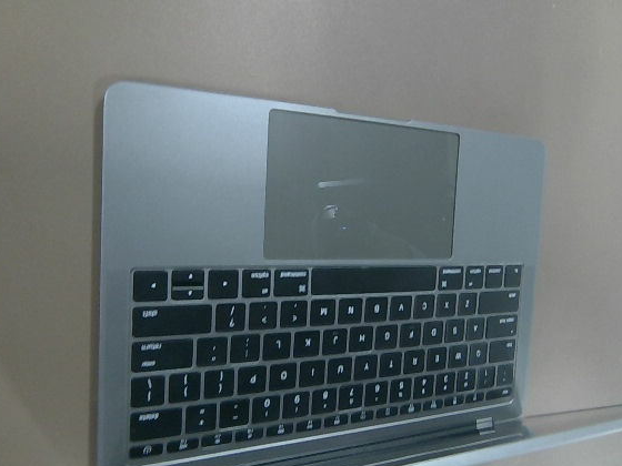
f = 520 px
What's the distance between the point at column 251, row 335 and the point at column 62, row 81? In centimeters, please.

about 16.3 centimeters

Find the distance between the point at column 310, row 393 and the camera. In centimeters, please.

about 31.4 centimeters

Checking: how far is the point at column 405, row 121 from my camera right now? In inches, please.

about 13.1 inches

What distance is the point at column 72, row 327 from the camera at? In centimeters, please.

about 26.3 centimeters

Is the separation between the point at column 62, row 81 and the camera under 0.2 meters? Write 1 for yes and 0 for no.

0

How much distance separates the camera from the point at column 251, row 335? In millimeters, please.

about 295 millimeters

